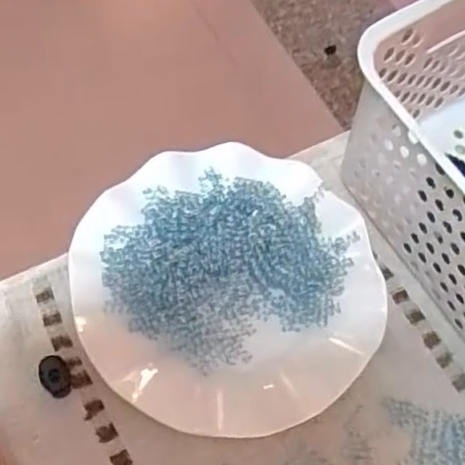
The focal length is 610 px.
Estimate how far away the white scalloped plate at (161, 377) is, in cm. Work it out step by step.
Edge pixels: (69, 292), (386, 292)
Real size ≈ 19.5 cm
Size in the image = 386 − 69 = 317 px
Distance = focal length × real size ÷ size in the image = 610 × 19.5 ÷ 317 = 37.5 cm
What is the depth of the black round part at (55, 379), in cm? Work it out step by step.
Edge pixels: (55, 354), (55, 398)
Real size ≈ 2.5 cm
Size in the image = 398 − 354 = 44 px
Distance = focal length × real size ÷ size in the image = 610 × 2.5 ÷ 44 = 34.7 cm
